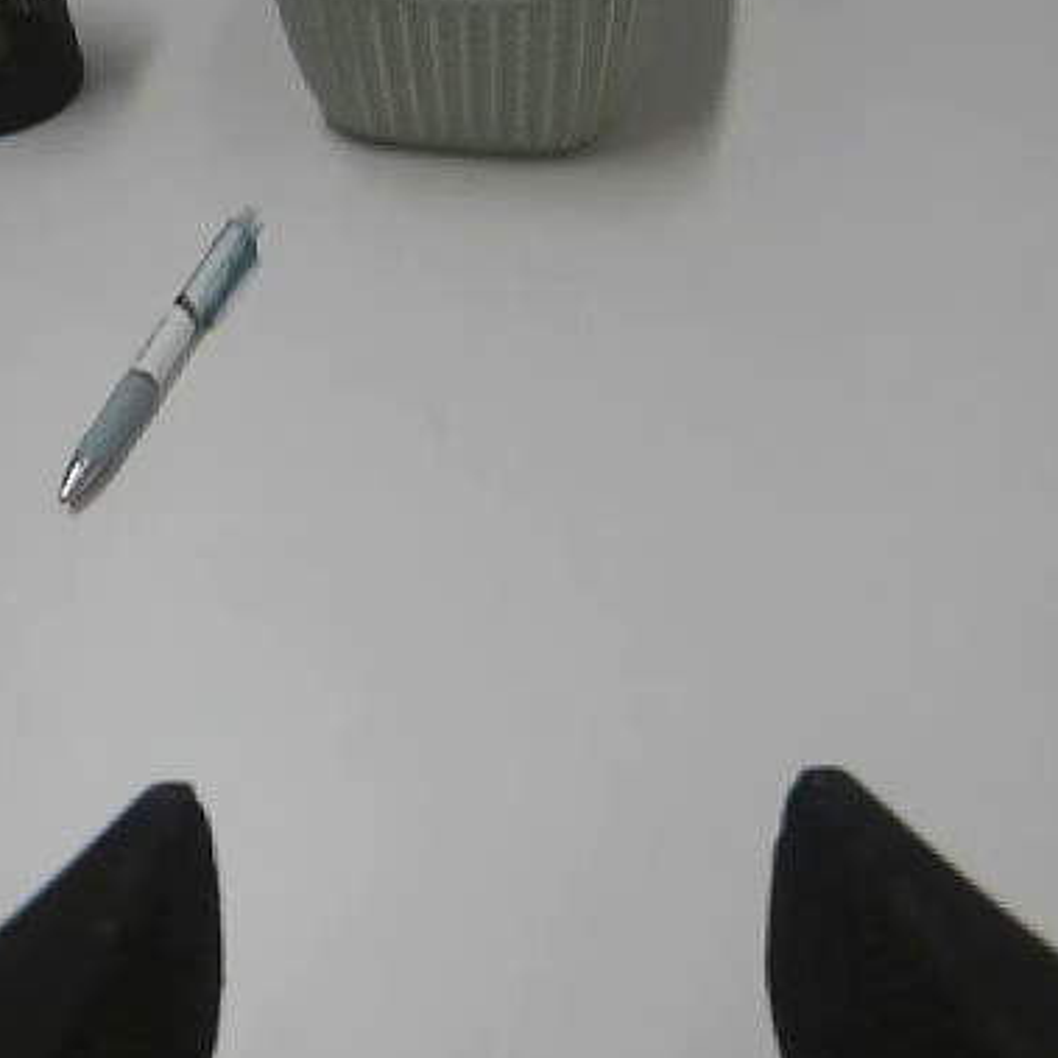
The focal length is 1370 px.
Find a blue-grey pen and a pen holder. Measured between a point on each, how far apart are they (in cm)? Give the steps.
Blue-grey pen: pixel (233, 255), depth ≈ 48.7 cm
Pen holder: pixel (431, 62), depth ≈ 49.1 cm
Offset across the image ≈ 9.9 cm
Depth offset = 49.1 − 48.7 = 0.4 cm
Straight-line distance = √(offset across the image² + depth offset²) = √(9.9² + 0.4²) = 9.9 cm
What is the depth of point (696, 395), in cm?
45.4
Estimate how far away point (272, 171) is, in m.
0.53
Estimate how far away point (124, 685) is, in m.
0.39
